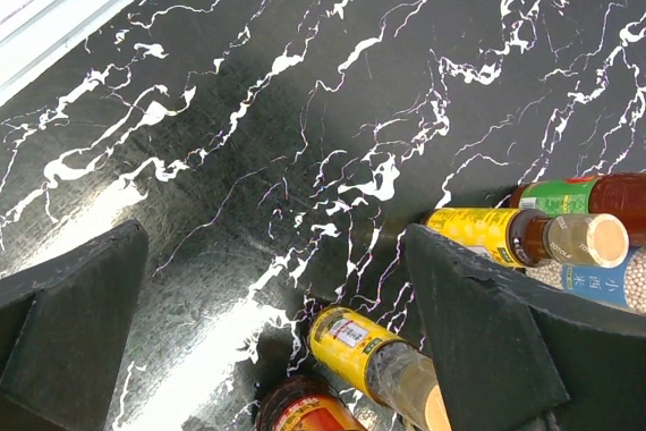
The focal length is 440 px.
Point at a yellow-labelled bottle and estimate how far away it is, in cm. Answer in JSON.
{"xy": [370, 356], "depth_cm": 24.0}
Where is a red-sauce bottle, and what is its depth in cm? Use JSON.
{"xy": [614, 194], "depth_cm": 29.9}
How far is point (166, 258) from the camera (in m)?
0.314
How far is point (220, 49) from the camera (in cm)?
34.0
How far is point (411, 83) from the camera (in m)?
0.381
